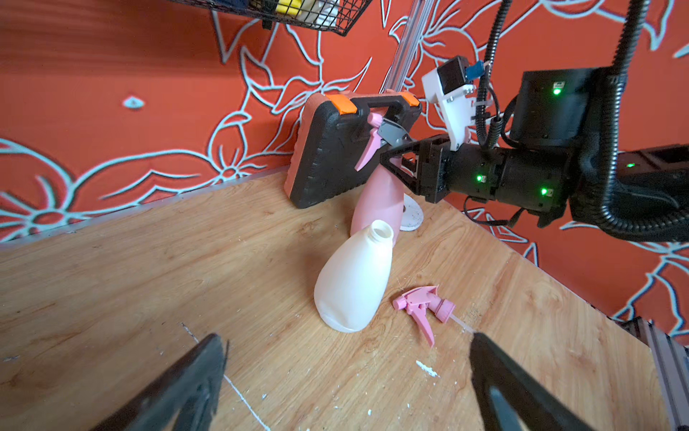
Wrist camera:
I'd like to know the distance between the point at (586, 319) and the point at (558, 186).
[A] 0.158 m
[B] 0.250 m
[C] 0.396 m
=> C
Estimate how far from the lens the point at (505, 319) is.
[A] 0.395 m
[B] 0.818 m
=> A
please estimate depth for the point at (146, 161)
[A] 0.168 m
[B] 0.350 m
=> B
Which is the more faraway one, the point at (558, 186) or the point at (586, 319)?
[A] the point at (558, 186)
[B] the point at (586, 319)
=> B
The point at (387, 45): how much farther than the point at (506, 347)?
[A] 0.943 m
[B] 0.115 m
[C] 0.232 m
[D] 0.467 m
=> C
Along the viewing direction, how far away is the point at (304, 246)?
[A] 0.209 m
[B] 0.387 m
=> B
